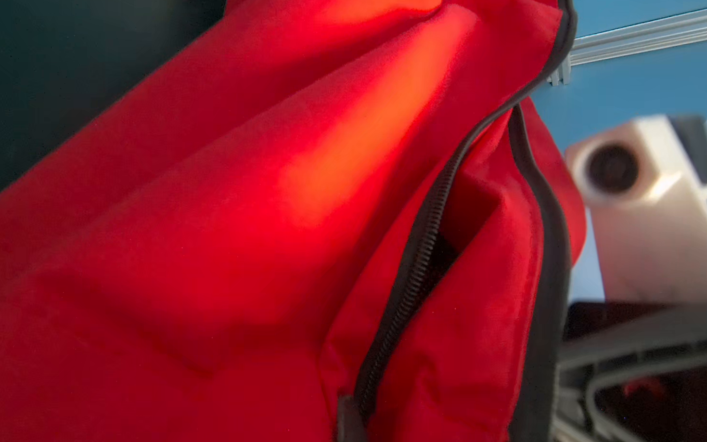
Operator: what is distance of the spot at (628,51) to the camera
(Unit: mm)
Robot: The spot at (628,51) sits about 626 mm away.
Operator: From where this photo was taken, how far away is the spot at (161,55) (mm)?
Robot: About 130 mm from the camera.
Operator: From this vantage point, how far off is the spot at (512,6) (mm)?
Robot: Approximately 183 mm.
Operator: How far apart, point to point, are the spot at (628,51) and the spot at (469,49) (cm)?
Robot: Around 66.6 cm, point to point.
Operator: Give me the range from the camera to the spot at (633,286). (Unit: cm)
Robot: Approximately 14.3 cm.
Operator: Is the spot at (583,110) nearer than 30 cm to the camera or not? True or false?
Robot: False.
